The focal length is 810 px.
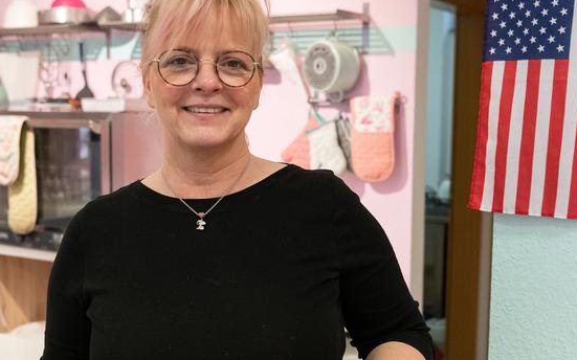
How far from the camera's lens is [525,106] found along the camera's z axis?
6.09 ft

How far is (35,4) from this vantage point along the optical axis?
15.6ft

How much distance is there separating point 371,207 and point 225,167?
2.25 m

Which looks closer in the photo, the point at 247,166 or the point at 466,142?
the point at 247,166

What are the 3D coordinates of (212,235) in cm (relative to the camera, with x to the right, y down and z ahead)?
(-12, 9, 129)

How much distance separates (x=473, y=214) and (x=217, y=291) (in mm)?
3514

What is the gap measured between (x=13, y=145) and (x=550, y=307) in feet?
9.11

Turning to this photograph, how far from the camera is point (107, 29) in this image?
14.4 ft

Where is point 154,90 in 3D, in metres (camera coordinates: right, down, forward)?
(-0.21, -0.14, 1.30)

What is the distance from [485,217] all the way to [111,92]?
2.18m

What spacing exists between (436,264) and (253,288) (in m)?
3.97

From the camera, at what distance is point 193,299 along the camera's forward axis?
125cm

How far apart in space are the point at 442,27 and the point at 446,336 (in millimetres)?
2265

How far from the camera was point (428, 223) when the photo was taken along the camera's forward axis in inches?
202

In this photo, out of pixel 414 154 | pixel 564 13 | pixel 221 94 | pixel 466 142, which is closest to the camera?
pixel 221 94

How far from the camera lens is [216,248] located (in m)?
1.27

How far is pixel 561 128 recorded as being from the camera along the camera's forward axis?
181cm

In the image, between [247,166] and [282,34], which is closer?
[247,166]

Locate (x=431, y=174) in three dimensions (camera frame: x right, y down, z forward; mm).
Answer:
(1026, -42, 5731)

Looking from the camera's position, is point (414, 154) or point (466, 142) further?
point (466, 142)

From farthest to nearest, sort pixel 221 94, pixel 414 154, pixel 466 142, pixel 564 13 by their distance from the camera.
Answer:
pixel 466 142 > pixel 414 154 > pixel 564 13 > pixel 221 94

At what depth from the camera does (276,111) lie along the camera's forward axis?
12.4ft

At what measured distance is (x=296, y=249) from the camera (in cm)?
129
